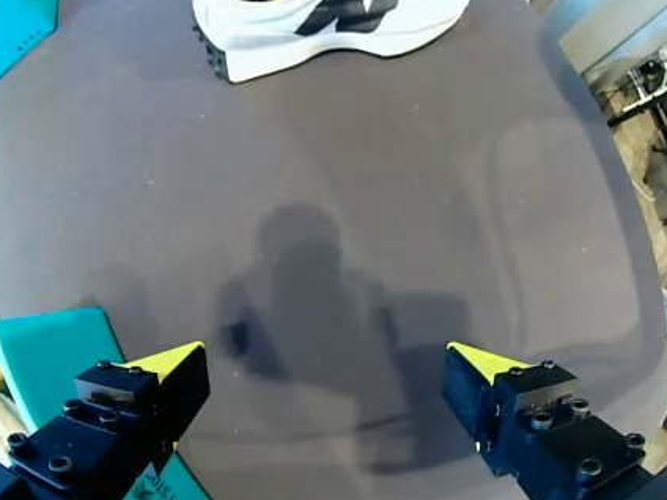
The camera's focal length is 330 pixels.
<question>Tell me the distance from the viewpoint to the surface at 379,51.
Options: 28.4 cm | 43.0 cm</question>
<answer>28.4 cm</answer>
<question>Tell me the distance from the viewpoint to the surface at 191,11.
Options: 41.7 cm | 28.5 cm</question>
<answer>28.5 cm</answer>
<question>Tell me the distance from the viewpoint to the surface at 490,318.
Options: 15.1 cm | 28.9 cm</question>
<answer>28.9 cm</answer>
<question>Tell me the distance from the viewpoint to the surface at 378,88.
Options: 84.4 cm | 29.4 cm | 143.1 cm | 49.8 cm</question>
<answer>29.4 cm</answer>
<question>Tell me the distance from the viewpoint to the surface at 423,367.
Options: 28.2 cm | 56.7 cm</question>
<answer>28.2 cm</answer>
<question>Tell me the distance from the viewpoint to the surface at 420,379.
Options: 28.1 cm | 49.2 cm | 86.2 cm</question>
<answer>28.1 cm</answer>
